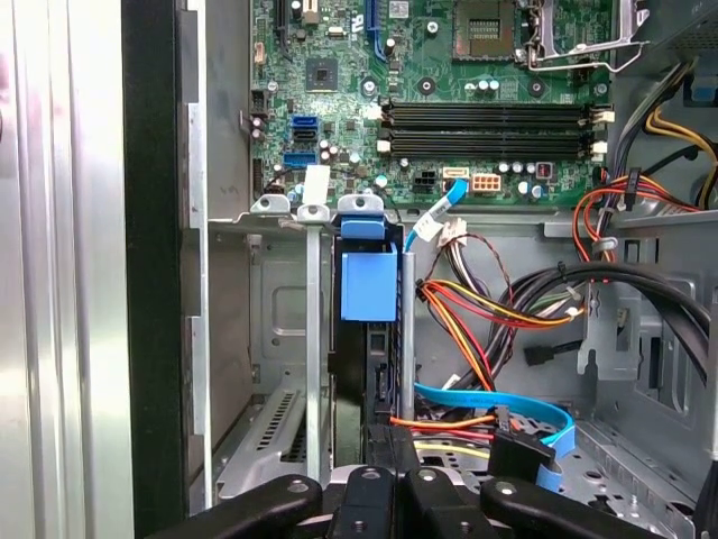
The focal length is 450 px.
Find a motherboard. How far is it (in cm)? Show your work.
Position in the image: (412, 96)
Edges: (250, 103), (609, 103)
Apparent span = 609 − 250 = 359 px
Actual span ≈ 24.2 cm
Distance = focal length × actual span ÷ apparent span = 450 × 24.2 ÷ 359 = 30.3 cm
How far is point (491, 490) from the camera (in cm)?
10.5
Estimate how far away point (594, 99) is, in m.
0.298
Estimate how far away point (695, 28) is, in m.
0.242
